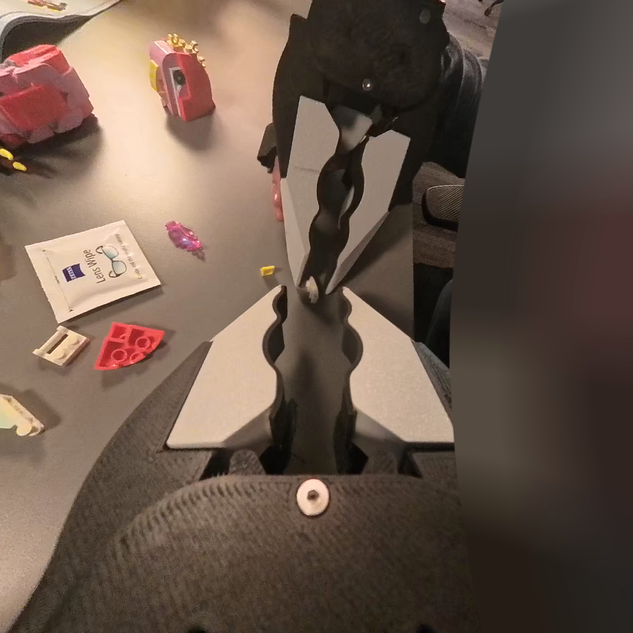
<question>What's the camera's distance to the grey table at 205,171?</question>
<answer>205 mm</answer>
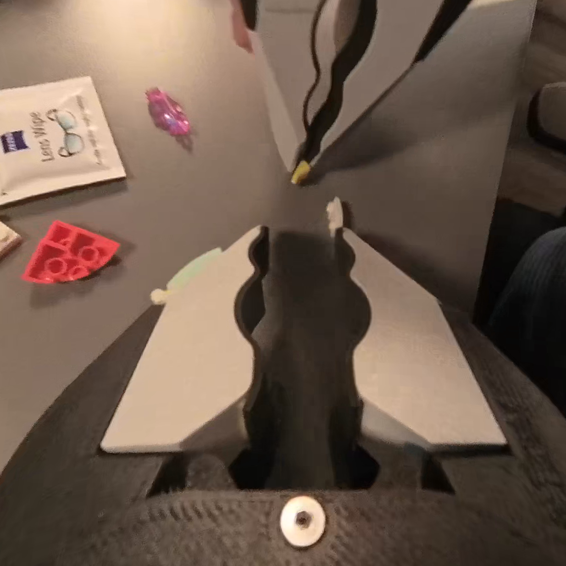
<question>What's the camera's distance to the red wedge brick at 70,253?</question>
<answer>143 mm</answer>
